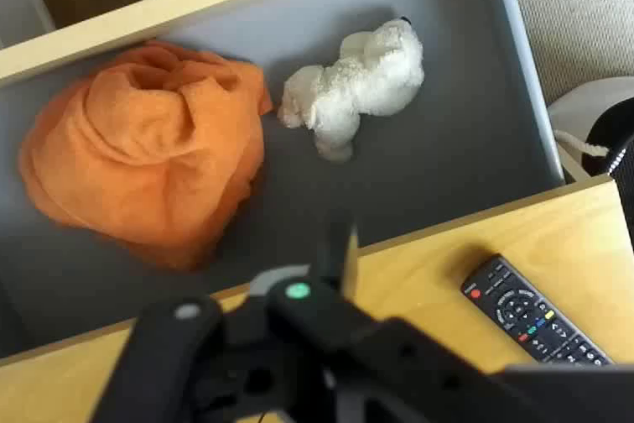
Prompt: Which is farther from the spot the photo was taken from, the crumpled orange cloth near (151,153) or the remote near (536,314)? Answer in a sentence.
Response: From the camera's viewpoint, the farther of the crumpled orange cloth near (151,153) and the remote near (536,314) is the crumpled orange cloth.

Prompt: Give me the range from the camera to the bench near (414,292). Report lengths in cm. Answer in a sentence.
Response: From the viewpoint of this photo, the bench near (414,292) is 57.2 cm away.

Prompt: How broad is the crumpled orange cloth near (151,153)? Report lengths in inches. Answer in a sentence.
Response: The crumpled orange cloth near (151,153) has a width of 10.4 in.

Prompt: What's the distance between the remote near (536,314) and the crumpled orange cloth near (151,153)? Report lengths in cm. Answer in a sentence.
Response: The straight-line distance between the remote near (536,314) and the crumpled orange cloth near (151,153) is 41.9 cm.

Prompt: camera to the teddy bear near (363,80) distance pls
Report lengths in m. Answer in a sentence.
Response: The distance from the camera to the teddy bear near (363,80) is 0.674 m.

